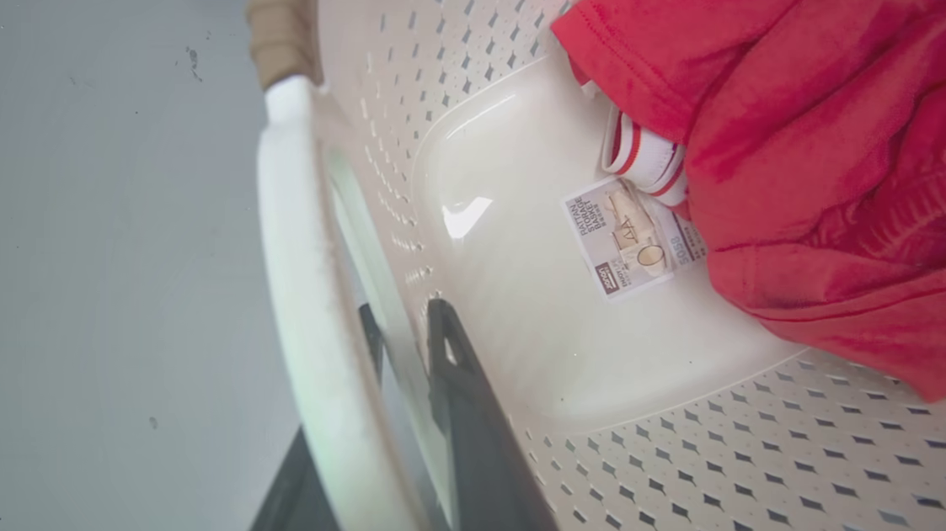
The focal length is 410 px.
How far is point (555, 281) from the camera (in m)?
0.276
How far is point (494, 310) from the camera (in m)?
0.278
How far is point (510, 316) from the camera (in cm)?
27.7
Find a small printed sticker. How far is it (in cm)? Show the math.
Pixel: (638, 241)
Edges: (610, 179), (659, 282)
Size in the image = sqrt((659 - 610)^2 + (282 - 179)^2) = 114 px
Actual size ≈ 7.4 cm
Depth = focal length * actual size / size in the image = 410 * 7.4 / 114 = 26.6 cm
